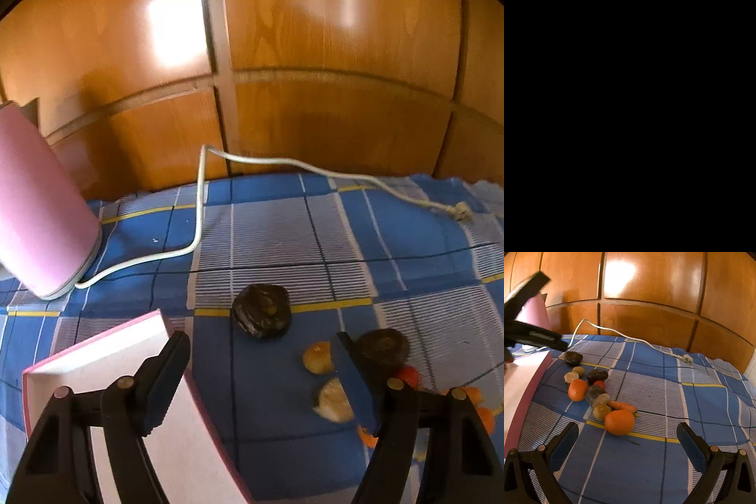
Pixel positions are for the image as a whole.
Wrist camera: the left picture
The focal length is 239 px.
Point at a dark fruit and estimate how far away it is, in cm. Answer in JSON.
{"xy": [261, 313], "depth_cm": 17.8}
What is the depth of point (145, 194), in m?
0.332
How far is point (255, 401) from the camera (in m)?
0.156
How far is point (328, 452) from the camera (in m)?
0.129
